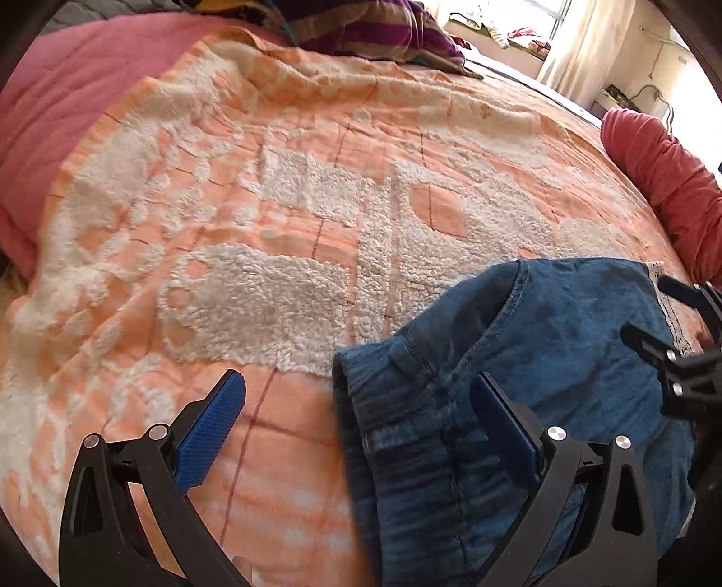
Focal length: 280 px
Question: Camera distance of the spot at pixel (502, 217) (cm)? Use a full sentence.
Answer: The camera sees the spot at pixel (502, 217) at a depth of 21.4 cm.

Question: Estimate how far the spot at pixel (422, 139) lies from the spot at pixel (288, 370) in the physical scene. I need it in cm. Use a full sentence.
Answer: Going straight from the spot at pixel (288, 370) to the spot at pixel (422, 139) covers 26.2 cm.

Question: Do you have the blue denim pants in sight?
Answer: Yes.

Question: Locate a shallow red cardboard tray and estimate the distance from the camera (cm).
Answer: I can't answer that: there isn't a shallow red cardboard tray in the photo.

